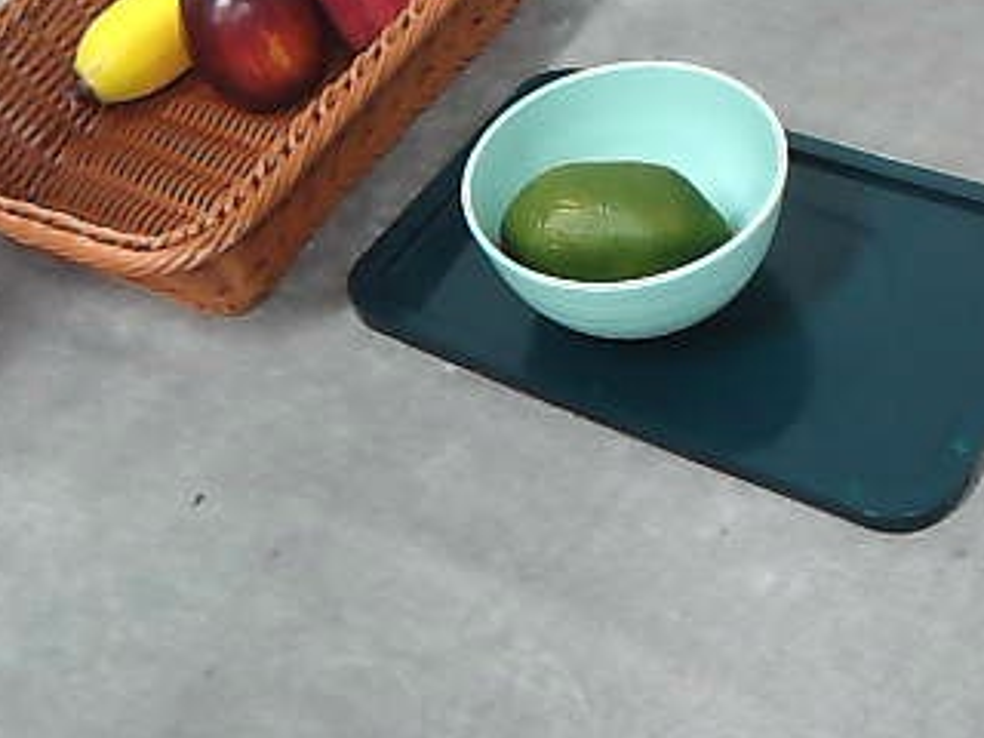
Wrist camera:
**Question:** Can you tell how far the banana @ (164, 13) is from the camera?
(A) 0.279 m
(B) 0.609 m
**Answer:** B

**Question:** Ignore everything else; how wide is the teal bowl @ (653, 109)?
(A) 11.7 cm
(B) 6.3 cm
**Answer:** A

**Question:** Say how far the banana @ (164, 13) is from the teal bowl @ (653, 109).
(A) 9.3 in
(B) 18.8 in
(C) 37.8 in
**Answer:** A

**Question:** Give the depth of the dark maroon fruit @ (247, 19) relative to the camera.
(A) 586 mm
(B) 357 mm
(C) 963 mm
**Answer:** A

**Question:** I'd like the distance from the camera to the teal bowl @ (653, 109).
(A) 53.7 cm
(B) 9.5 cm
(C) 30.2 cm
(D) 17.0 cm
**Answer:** A

